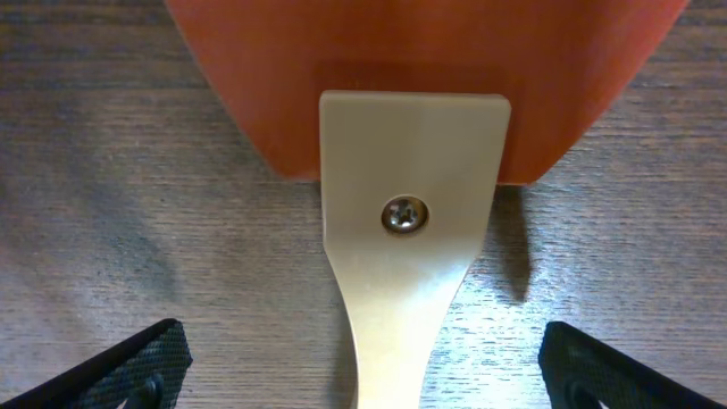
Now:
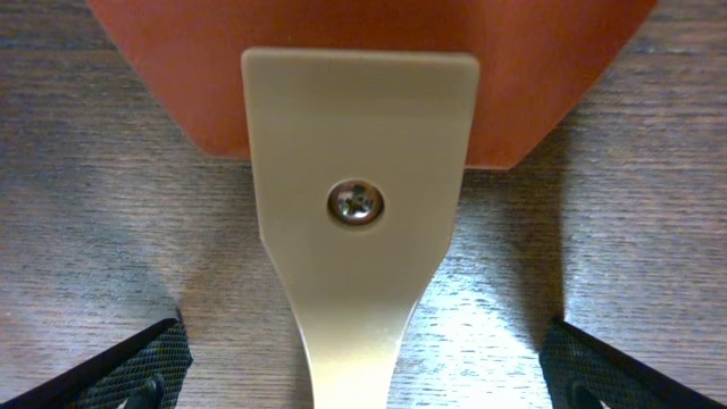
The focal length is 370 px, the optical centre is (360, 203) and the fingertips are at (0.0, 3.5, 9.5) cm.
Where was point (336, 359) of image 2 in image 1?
[379, 352]
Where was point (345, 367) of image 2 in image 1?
[387, 359]
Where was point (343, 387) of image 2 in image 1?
[384, 380]
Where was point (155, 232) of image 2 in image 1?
[217, 240]
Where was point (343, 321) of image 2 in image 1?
[387, 317]
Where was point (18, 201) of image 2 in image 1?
[100, 216]
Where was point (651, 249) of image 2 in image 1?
[648, 249]
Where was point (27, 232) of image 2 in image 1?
[105, 242]
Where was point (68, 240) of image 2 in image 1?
[140, 249]
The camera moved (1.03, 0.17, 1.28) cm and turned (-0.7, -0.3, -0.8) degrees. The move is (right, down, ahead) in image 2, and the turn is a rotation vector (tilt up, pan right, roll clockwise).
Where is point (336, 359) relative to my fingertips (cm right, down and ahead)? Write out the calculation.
In image 1: (379, 352)
Lens distortion: small
With the camera's turn undone = (379, 352) rotated by (0.7, 0.3, 0.8) degrees = (379, 347)
Parallax in x = 379 - 336 = 43 px
Pixels from centre = 379 - 360 = 19 px
Depth = (focal length × move right - pixels from centre × move ahead) / parallax = (370 × 1.03 - 19 × 1.28) / 43 = (381.1 - 24.32) / 43 = 356.78 / 43 = 8.3 cm
Right of the camera = (x - centre x) × depth / focal length = (336 - 360) × 8.3 / 370 = -0.5 cm
Down from the camera = (y - centre y) × depth / focal length = (359 - 203) × 8.3 / 370 = 3.5 cm
Offset = (right, down, depth) - fingertips = (-0.5, 3.5, 8.3) - (0.0, 3.5, 9.5) = (-0.5, 0.0, -1.2) cm
If I closed now, would that point be between the fingertips? yes
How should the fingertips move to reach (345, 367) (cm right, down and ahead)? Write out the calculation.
In image 1: (387, 359)
Lens distortion: small
With the camera's turn undone = (387, 359) rotated by (0.7, 0.3, 0.8) degrees = (387, 354)
Parallax in x = 387 - 345 = 42 px
Pixels from centre = 387 - 360 = 27 px
Depth = (focal length × move right - pixels from centre × move ahead) / parallax = (370 × 1.03 - 27 × 1.28) / 42 = (381.1 - 34.56) / 42 = 346.54 / 42 = 8.3 cm
Right of the camera = (x - centre x) × depth / focal length = (345 - 360) × 8.3 / 370 = -0.3 cm
Down from the camera = (y - centre y) × depth / focal length = (367 - 203) × 8.3 / 370 = 3.7 cm
Offset = (right, down, depth) - fingertips = (-0.3, 3.7, 8.3) - (0.0, 3.5, 9.5) = (-0.3, 0.2, -1.2) cm
If I closed now, would that point be between the fingertips? yes
